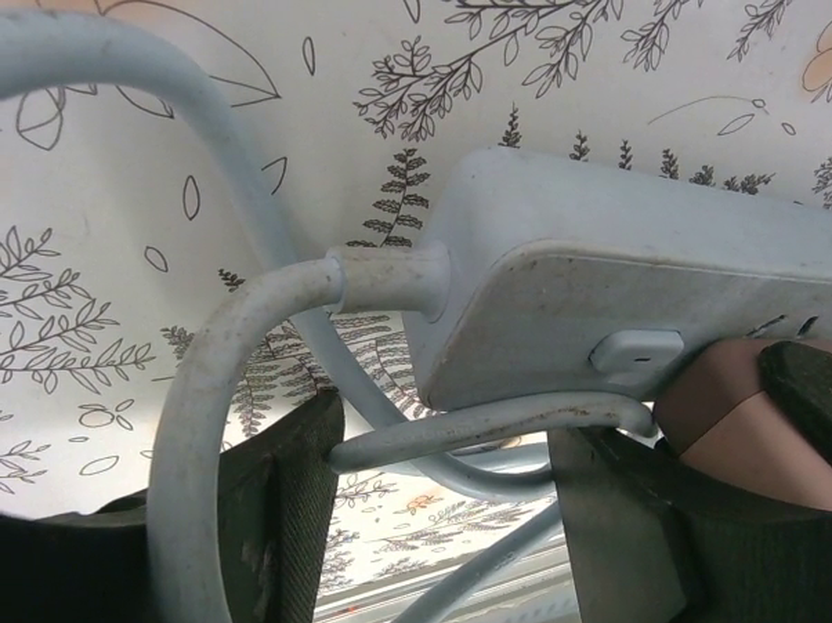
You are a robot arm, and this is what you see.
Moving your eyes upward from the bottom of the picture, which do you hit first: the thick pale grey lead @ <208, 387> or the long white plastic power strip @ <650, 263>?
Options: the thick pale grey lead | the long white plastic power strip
the thick pale grey lead
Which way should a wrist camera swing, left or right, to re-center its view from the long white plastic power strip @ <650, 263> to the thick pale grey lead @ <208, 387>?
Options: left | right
left
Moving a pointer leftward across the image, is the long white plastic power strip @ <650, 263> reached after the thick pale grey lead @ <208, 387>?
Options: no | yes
no
